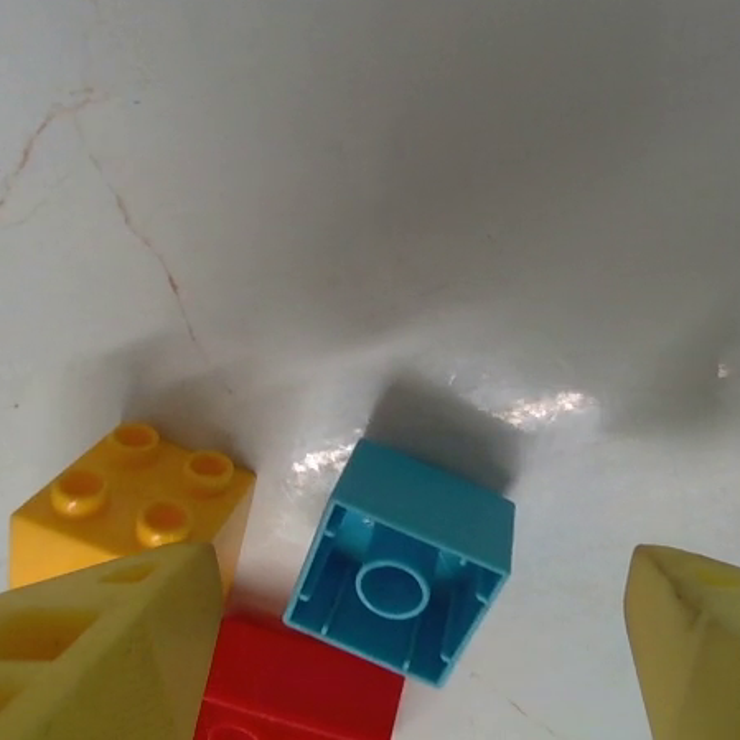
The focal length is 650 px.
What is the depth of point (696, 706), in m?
0.073
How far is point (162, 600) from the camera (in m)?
0.075
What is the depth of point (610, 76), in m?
0.094
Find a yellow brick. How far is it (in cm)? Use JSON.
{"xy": [134, 501], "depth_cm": 11.6}
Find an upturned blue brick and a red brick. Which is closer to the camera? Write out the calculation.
Upturned blue brick: at (402, 559), depth ≈ 10.9 cm
Red brick: at (304, 699), depth ≈ 13.2 cm
Depths: 10.9 < 13.2
Answer: upturned blue brick
